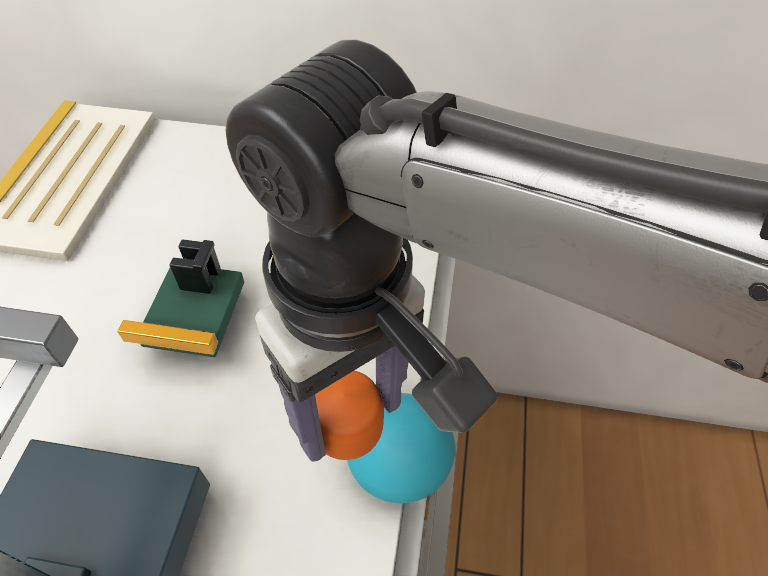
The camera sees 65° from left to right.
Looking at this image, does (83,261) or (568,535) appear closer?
(83,261)

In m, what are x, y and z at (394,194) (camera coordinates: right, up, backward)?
(0.003, 0.029, -0.186)

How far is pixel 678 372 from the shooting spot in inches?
53.52

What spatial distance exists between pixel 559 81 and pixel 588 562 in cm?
102.9

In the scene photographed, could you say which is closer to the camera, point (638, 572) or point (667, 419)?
point (638, 572)

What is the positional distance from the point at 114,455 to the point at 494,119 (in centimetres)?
49.5

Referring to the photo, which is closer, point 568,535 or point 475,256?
point 475,256

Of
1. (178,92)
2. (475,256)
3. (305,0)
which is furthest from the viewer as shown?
(178,92)

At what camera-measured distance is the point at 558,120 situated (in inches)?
35.05

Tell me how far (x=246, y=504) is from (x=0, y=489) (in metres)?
0.24

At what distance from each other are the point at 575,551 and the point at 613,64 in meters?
1.03

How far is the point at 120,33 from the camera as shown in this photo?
2.935 feet

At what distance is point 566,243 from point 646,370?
135.5cm

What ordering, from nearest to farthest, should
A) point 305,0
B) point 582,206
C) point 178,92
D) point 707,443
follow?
point 582,206 → point 305,0 → point 178,92 → point 707,443

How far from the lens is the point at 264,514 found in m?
0.56

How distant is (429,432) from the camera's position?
0.54m

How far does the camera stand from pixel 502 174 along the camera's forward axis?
0.16 m

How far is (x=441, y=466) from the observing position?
0.54 metres

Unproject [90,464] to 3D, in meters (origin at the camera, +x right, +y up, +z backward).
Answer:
(-0.258, -0.155, -0.531)

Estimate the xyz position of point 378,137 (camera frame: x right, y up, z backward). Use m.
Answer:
(-0.002, 0.045, -0.181)

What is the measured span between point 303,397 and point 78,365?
45.4 centimetres

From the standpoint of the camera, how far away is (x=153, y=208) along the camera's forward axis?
0.80 m

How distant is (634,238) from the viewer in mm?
139
